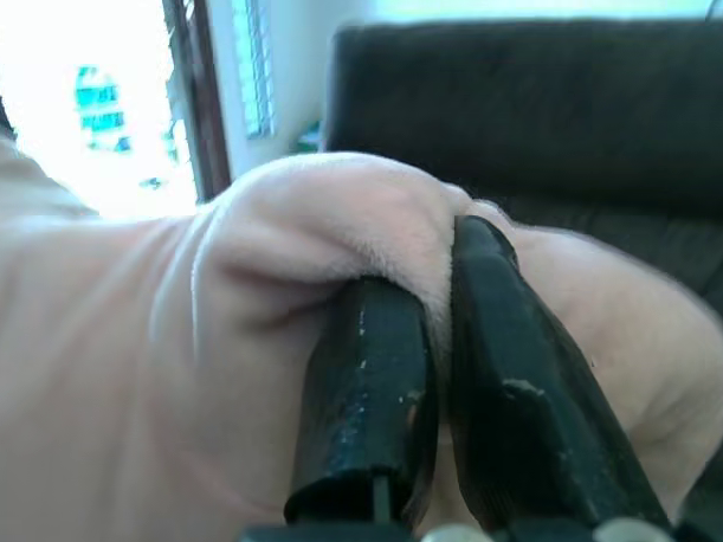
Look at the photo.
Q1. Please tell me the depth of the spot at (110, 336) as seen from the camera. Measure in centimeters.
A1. 10.4

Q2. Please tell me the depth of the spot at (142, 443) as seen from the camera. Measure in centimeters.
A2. 9.2

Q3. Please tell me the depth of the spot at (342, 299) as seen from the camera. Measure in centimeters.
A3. 6.9

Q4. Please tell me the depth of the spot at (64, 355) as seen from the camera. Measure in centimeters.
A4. 10.6

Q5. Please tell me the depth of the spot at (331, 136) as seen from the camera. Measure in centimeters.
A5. 81.2

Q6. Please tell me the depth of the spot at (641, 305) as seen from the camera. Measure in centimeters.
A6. 8.2

